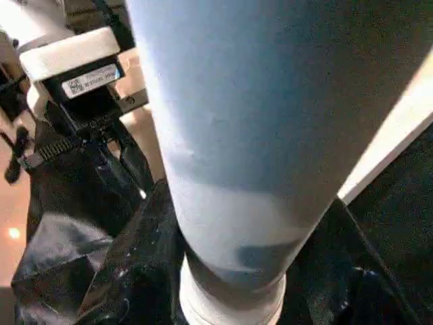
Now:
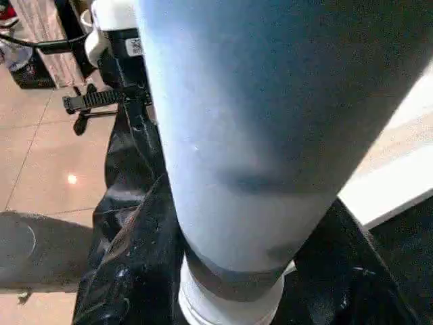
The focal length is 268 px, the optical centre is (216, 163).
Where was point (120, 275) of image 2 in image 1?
on the gripper
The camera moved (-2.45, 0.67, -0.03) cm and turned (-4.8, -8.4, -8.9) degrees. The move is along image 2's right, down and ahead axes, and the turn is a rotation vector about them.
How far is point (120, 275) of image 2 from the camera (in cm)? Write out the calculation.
Same point in image 1: it moves with the camera, so can't triangulate
Estimated depth ≈ 6.0 cm
